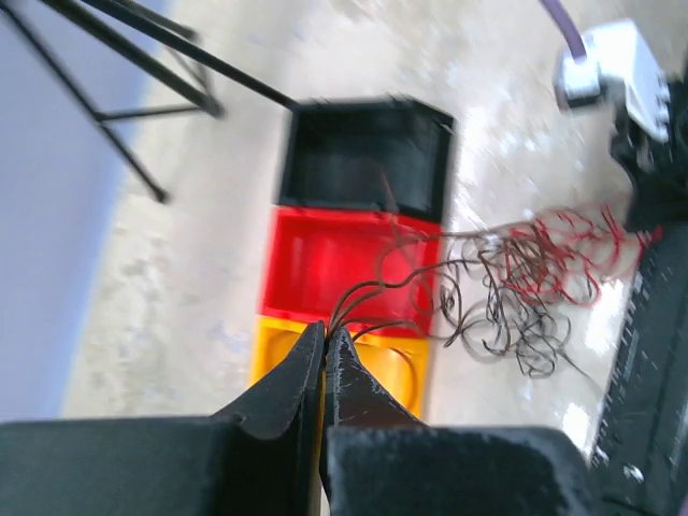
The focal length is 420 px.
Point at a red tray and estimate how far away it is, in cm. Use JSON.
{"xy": [326, 252], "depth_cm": 52.0}
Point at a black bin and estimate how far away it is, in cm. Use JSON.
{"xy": [352, 151], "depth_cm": 52.2}
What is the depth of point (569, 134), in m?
0.44
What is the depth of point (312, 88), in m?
0.56
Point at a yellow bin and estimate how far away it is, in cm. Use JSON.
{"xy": [395, 359], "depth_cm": 46.7}
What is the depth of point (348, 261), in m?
0.51
